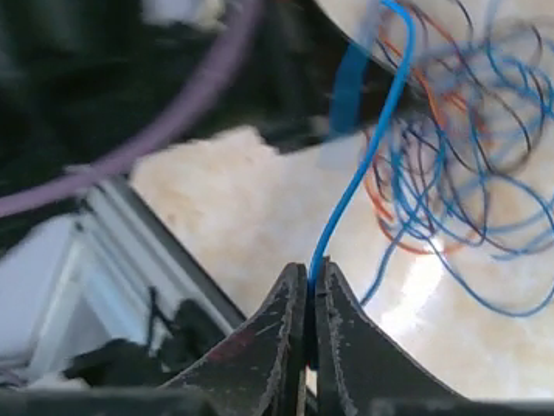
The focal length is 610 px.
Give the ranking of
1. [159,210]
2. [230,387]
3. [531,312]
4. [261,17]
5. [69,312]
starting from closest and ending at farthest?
[230,387] < [261,17] < [531,312] < [159,210] < [69,312]

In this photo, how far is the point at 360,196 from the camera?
0.464 m

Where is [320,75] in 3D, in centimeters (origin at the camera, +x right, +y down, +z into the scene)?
(2.4, -7.2, 33.0)

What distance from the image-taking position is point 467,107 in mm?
406

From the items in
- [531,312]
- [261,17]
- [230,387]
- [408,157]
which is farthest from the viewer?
[408,157]

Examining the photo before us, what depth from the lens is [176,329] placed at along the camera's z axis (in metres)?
0.595

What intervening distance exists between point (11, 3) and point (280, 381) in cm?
22.7

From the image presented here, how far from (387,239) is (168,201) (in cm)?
26.5

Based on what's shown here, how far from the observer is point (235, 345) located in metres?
0.095

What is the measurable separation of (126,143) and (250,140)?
0.839 ft

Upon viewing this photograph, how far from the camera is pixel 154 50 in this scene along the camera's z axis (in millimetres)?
287

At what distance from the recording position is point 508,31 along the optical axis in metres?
0.387

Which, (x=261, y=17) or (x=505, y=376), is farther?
(x=505, y=376)

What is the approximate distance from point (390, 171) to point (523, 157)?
101 mm

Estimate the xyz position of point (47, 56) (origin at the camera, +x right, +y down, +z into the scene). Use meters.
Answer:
(-0.098, -0.065, 0.267)

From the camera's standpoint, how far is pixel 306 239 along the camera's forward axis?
19.72 inches

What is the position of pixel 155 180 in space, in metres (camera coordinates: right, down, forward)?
(-0.125, -0.029, 0.645)

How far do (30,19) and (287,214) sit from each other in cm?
29.4

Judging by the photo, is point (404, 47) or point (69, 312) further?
point (69, 312)

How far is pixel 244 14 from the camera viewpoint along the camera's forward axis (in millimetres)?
304

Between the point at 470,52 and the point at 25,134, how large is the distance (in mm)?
285

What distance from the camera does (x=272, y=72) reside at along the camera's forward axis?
0.313m

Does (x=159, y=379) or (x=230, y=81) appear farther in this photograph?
(x=159, y=379)
